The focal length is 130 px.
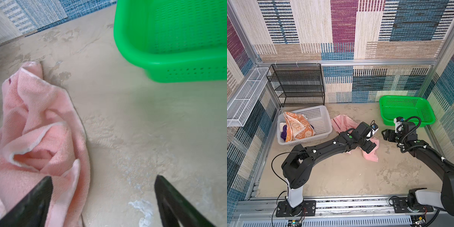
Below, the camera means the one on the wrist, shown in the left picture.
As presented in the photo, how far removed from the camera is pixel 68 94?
286 millimetres

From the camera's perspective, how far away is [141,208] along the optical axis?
0.184 metres

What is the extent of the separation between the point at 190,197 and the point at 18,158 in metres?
0.252

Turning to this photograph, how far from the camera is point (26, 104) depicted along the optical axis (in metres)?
0.258

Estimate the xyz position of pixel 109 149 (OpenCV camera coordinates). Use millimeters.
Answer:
(-8, 57, 222)

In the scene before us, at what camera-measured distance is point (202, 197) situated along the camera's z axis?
17.2cm

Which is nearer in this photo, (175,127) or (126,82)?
(175,127)

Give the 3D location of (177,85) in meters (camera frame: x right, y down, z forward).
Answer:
(0.106, -0.044, 0.222)

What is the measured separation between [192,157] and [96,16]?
0.373 m

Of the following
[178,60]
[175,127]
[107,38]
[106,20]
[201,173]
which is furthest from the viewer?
[106,20]

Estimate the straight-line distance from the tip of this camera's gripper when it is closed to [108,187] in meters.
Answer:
0.124

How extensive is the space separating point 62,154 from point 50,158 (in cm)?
4.1

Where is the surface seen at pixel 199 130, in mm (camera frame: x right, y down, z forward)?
(123, 23, 194)

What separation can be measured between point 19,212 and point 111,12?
397mm

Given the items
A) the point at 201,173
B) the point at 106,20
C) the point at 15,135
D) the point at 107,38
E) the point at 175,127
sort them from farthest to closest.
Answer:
the point at 106,20
the point at 107,38
the point at 15,135
the point at 175,127
the point at 201,173

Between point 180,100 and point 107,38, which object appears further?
point 107,38

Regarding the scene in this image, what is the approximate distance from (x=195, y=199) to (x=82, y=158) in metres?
0.163

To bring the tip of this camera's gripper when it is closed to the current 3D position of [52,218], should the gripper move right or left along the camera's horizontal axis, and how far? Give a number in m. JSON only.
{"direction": "left", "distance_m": 0.061}

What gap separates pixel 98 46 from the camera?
0.303m

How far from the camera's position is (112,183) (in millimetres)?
204

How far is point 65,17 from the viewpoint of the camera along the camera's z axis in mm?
398

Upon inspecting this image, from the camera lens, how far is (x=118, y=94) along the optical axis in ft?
0.814

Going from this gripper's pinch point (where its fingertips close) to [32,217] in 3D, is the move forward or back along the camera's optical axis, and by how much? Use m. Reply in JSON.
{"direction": "back", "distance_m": 0.026}

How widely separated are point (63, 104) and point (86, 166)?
0.136m

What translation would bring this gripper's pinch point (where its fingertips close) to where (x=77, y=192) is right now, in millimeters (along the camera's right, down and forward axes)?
(-46, 60, 92)

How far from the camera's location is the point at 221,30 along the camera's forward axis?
224mm

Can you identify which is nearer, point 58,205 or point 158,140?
point 58,205
